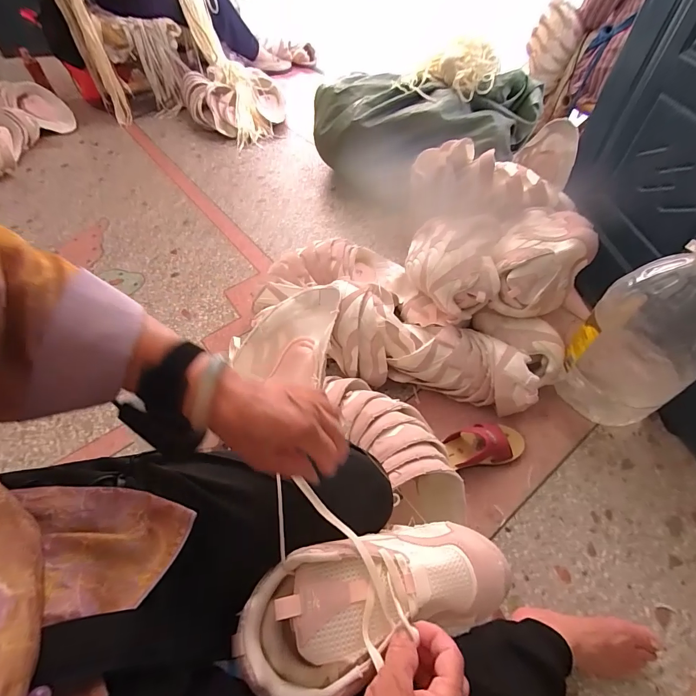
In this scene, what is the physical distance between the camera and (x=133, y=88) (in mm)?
1629

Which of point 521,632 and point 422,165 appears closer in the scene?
point 521,632

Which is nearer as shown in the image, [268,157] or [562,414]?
[562,414]

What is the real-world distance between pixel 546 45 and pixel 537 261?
41.43 inches

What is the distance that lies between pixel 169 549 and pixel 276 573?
0.113m

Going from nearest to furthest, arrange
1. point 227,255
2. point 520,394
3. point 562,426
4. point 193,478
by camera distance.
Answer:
point 193,478 < point 520,394 < point 562,426 < point 227,255

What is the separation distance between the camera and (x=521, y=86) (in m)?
1.160

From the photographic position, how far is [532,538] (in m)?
0.687

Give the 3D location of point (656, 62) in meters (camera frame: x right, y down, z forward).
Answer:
(0.622, -0.575, 0.750)

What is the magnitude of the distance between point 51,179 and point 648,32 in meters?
1.831

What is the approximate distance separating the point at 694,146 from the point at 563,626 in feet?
2.830

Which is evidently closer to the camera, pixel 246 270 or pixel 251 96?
pixel 246 270

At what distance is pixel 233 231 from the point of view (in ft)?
4.055

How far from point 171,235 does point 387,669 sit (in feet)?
4.146

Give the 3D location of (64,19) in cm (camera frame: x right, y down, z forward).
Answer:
(-107.6, -124.7, 141.4)

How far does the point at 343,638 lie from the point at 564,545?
21.80 inches

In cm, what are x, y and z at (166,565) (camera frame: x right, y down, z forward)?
(-13.5, 16.2, 27.7)

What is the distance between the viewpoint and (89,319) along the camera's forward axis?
0.264 meters

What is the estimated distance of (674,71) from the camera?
71.2 cm

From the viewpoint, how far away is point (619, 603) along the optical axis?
625 millimetres

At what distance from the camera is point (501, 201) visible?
93.2 cm

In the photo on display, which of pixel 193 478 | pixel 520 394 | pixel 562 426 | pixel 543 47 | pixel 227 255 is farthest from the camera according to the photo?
pixel 543 47

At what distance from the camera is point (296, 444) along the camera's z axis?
0.296 m
